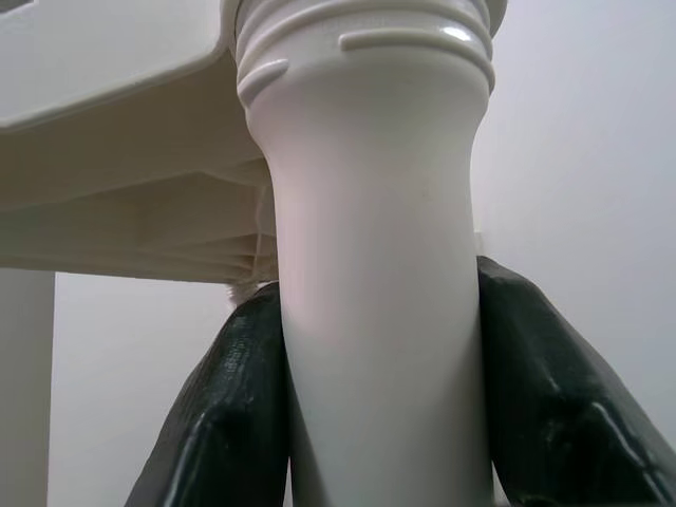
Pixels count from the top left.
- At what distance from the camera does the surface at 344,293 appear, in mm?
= 67
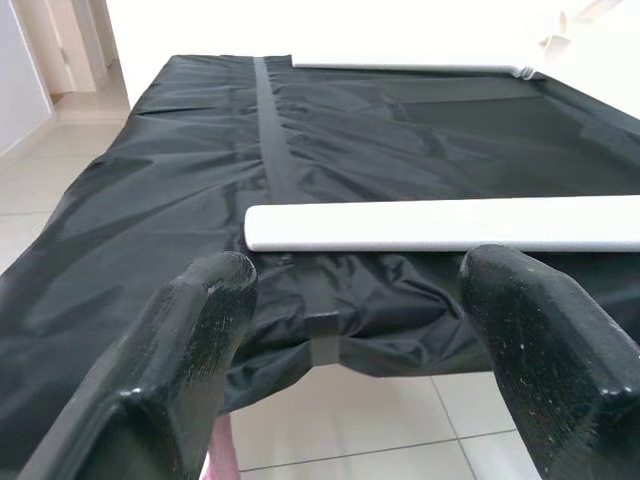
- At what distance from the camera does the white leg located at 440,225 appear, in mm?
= 206
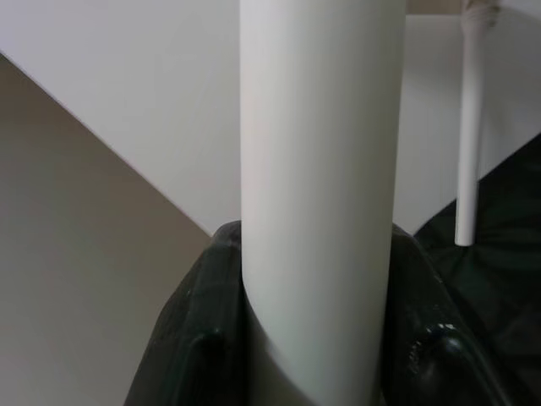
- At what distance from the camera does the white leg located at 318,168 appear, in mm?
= 57
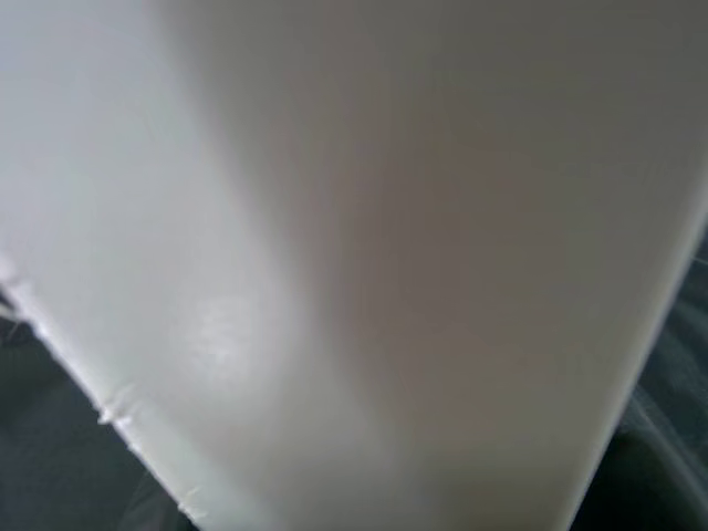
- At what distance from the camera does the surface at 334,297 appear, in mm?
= 76
